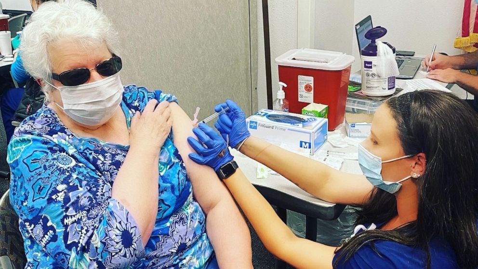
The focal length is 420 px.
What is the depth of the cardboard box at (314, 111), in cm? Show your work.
Edge pixels: (302, 108), (328, 112)
Physical size ≈ 11.8 cm
Apparent size = √((328 - 302)² + (112 - 108)²) = 26 px
Depth = focal length × physical size / apparent size = 420 × 11.8 / 26 = 190.6 cm
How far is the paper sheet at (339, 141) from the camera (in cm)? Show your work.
Edge pixels: (327, 141), (346, 141)
Physical size ≈ 8.0 cm
Apparent size = 346 - 327 = 19 px
Depth = focal length × physical size / apparent size = 420 × 8.0 / 19 = 176.8 cm
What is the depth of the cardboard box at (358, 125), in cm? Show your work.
Edge pixels: (345, 125), (371, 125)
Physical size ≈ 11.4 cm
Apparent size = 371 - 345 = 26 px
Depth = focal length × physical size / apparent size = 420 × 11.4 / 26 = 184.2 cm
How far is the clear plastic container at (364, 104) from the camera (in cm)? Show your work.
Edge pixels: (346, 99), (382, 103)
Physical size ≈ 17.6 cm
Apparent size = √((382 - 346)² + (103 - 99)²) = 36 px
Depth = focal length × physical size / apparent size = 420 × 17.6 / 36 = 205.3 cm
